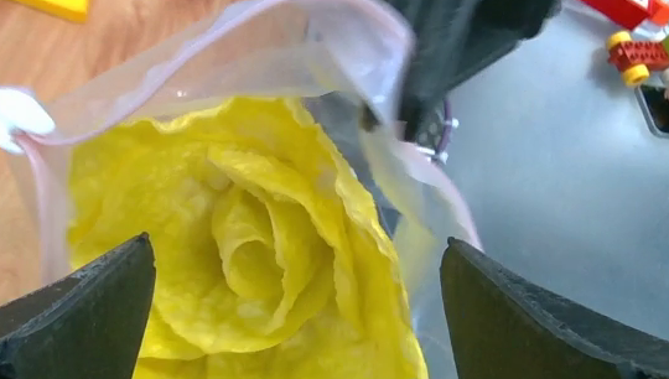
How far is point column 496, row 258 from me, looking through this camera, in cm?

49.1 centimetres

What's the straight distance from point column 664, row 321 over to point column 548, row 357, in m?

0.531 metres

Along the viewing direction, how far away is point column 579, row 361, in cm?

7.8 centimetres

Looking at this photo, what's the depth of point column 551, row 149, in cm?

57.2 centimetres

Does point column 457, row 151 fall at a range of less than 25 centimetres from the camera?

no

